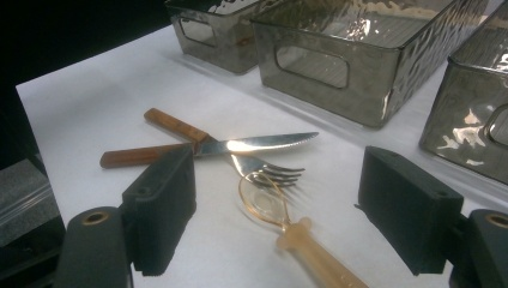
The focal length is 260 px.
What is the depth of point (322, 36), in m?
0.212
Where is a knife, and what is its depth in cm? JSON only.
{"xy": [140, 156], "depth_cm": 24.0}
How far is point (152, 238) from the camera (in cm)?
6.7
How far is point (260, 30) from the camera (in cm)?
26.1
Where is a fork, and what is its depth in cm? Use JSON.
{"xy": [283, 175], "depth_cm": 20.9}
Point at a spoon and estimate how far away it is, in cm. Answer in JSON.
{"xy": [264, 199], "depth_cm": 19.9}
